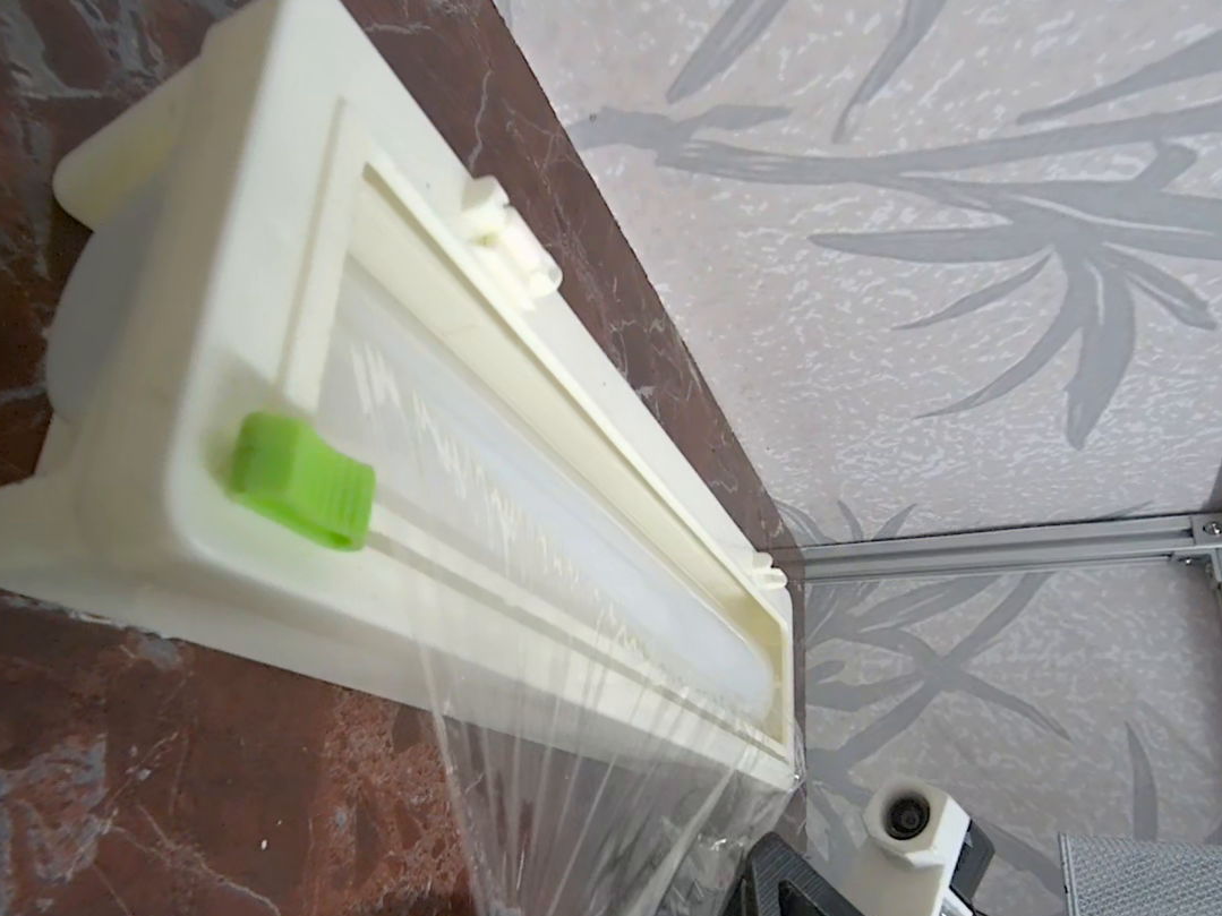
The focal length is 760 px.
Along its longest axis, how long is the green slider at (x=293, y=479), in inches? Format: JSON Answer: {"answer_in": 0.8}
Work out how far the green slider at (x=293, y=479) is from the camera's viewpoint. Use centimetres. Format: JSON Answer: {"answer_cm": 9.6}
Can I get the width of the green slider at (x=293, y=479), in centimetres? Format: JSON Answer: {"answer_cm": 1.1}
